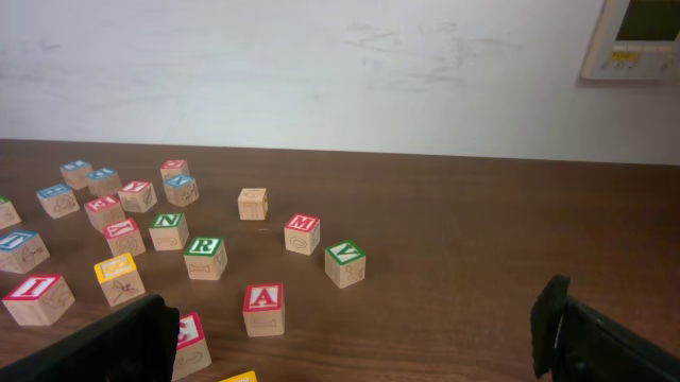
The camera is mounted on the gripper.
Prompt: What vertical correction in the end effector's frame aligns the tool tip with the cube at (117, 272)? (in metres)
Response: down by 0.124m

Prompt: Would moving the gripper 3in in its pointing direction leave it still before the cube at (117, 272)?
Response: yes

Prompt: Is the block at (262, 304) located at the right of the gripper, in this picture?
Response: no

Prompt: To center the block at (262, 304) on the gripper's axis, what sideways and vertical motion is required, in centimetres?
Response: left by 6.1cm, down by 12.8cm

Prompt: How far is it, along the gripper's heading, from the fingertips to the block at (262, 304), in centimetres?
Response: 14.2cm

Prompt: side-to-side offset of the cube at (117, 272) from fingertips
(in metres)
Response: left by 0.199m

